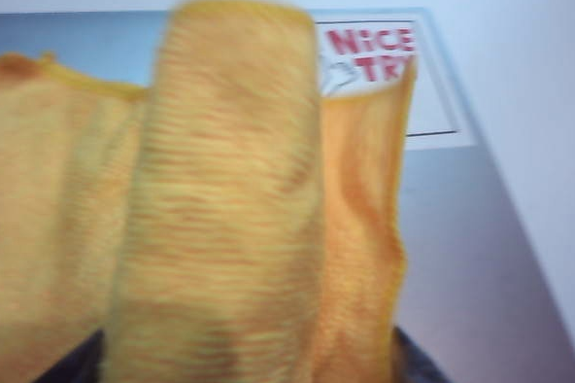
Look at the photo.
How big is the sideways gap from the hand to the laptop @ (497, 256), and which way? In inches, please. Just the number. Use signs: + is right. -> 4
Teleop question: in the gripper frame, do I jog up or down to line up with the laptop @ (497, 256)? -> down
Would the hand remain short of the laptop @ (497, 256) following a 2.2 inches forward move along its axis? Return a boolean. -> true
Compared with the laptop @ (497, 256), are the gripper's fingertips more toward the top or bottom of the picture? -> bottom
